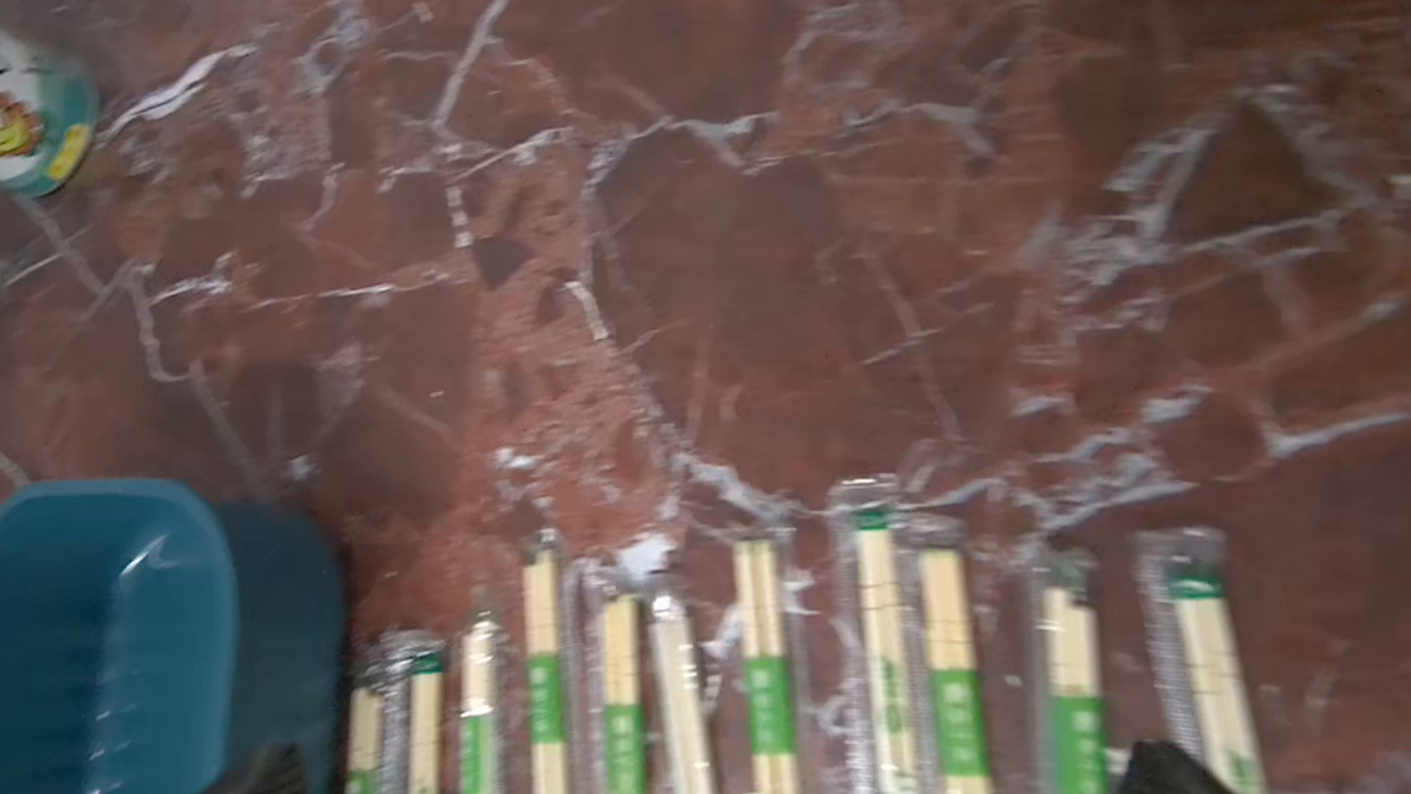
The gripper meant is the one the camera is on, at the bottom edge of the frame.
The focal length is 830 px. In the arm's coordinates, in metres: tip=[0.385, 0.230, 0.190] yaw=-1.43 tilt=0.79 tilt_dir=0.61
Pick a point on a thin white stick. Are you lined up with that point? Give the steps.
Thin white stick: pixel (941, 561)
Going straight down, the gripper lands at: (954, 610)
Error right in the image ≈ -0.003 m
Error up in the image ≈ 0.013 m
Image right, in the arm's axes = (cos(yaw), sin(yaw)) = (cos(-1.43), sin(-1.43)) = (0.140, -0.990)
Image up, in the arm's axes = (-sin(yaw), cos(yaw)) = (0.990, 0.140)
Move = error right × image right + error up × image up = -0.003 × (0.140, -0.990) + 0.013 × (0.990, 0.140) = (0.012, 0.005) m
New position = tip + move = (0.385, 0.230) + (0.012, 0.005) = (0.397, 0.235) m
Distance to move = √(0.012² + 0.005²) = 0.013 m
Lined up (within 0.02 m)? 0.013 < 0.02, so yes
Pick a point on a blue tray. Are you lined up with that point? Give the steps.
Blue tray: pixel (148, 613)
Going straight down, the gripper lands at: (954, 610)
Error right in the image ≈ -0.361 m
Error up in the image ≈ -0.020 m
Image right, in the arm's axes = (cos(yaw), sin(yaw)) = (cos(-1.43), sin(-1.43)) = (0.140, -0.990)
Image up, in the arm's axes = (-sin(yaw), cos(yaw)) = (0.990, 0.140)
Move = error right × image right + error up × image up = -0.361 × (0.140, -0.990) + (-0.020) × (0.990, 0.140) = (-0.070, 0.355) m
New position = tip + move = (0.385, 0.230) + (-0.070, 0.355) = (0.315, 0.585) m
Distance to move = √((-0.070)² + 0.355²) = 0.362 m
Lined up (within 0.02 m)? 0.362 ≥ 0.02, so no
